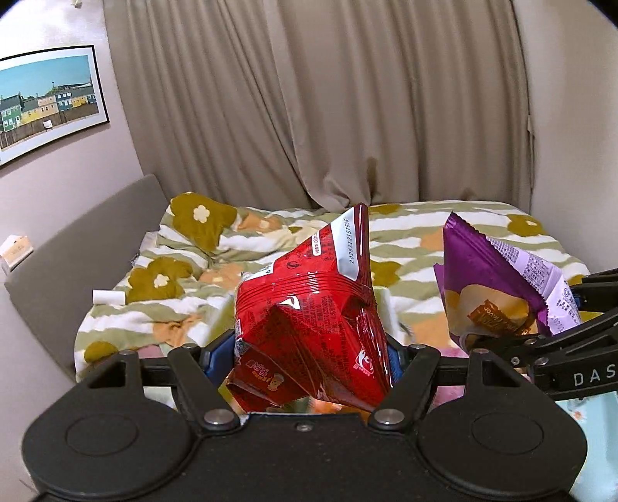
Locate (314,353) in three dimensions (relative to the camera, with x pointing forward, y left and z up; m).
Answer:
(0.114, -0.004, -0.035)

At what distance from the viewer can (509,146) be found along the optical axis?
1.104m

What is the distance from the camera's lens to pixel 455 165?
1.243 m

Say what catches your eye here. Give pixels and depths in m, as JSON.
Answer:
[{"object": "red potato-chip bag", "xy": [309, 321], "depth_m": 0.116}]

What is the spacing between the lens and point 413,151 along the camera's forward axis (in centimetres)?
124.7

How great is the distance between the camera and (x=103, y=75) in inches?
40.20

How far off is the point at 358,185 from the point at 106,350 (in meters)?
1.261

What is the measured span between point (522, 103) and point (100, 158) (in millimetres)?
2139

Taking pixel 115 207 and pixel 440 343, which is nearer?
pixel 440 343

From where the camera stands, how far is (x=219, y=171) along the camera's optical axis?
57.73 inches

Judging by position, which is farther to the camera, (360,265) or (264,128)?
(264,128)

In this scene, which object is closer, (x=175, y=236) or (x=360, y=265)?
(x=360, y=265)

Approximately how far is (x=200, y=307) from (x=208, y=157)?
94.1cm

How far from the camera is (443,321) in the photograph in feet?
2.284

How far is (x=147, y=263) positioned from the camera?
3.593 ft

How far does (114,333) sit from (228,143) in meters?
1.082

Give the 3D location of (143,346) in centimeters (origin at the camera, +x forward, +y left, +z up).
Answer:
(75.7, 49.6, -23.8)

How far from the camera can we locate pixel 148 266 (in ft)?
3.522
